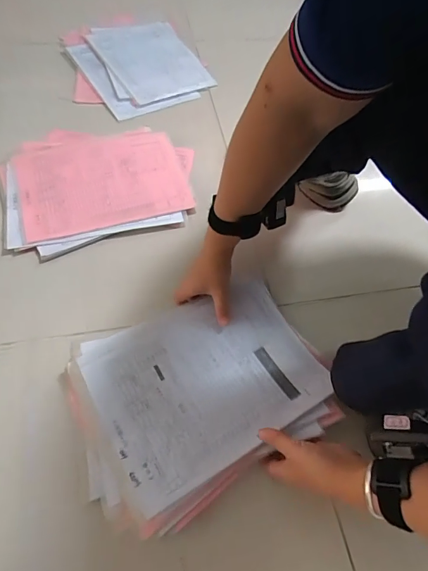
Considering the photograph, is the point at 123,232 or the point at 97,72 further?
the point at 97,72

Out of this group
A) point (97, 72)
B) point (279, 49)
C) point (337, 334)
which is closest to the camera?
point (279, 49)

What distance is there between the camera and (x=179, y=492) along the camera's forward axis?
444 mm

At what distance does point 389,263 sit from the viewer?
0.694 m

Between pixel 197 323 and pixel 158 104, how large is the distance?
22.85 inches

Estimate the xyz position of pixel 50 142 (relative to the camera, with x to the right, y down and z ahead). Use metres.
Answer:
(-0.326, -0.284, 0.759)

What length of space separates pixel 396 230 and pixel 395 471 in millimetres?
497

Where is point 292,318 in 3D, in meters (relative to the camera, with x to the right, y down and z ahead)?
(0.128, 0.054, 0.622)

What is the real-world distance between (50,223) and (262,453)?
0.504m

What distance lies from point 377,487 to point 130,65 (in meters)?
1.013

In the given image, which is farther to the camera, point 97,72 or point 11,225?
point 97,72

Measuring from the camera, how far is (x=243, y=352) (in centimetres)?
56.0

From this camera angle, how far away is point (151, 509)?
1.422ft

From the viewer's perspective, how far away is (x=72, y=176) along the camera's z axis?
2.386 ft

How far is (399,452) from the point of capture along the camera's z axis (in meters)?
0.371

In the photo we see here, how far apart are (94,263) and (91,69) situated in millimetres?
529

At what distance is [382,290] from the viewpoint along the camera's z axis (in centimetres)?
66.1

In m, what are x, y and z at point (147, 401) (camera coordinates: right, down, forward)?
(-0.090, 0.158, 0.518)

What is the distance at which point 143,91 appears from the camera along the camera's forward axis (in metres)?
0.882

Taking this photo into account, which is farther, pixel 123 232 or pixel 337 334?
pixel 123 232

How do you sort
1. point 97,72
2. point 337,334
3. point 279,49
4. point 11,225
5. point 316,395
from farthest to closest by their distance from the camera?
point 97,72 → point 11,225 → point 337,334 → point 316,395 → point 279,49

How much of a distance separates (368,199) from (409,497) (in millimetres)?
560

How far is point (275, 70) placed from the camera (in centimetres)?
31.4
